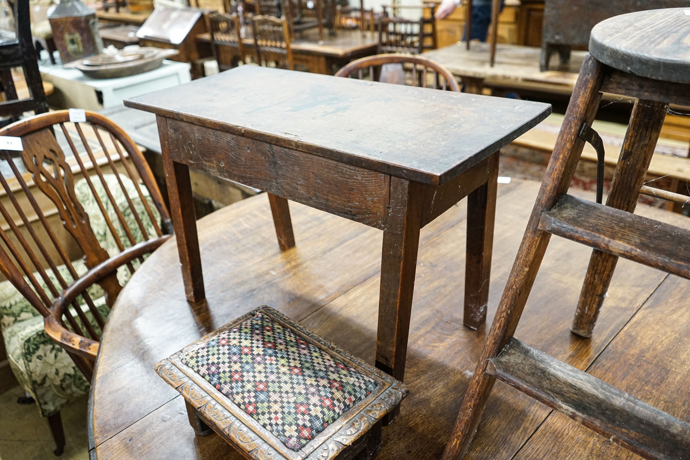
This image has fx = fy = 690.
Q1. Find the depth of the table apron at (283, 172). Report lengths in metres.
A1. 1.5m

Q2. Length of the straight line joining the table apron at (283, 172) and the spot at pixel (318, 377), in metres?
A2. 0.4m

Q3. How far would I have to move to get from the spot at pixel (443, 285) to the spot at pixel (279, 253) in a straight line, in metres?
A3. 0.5m

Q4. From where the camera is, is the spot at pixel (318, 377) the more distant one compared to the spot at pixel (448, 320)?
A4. no

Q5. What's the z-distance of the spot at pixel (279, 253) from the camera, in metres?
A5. 2.1m

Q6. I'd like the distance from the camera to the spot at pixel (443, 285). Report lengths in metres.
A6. 1.9m

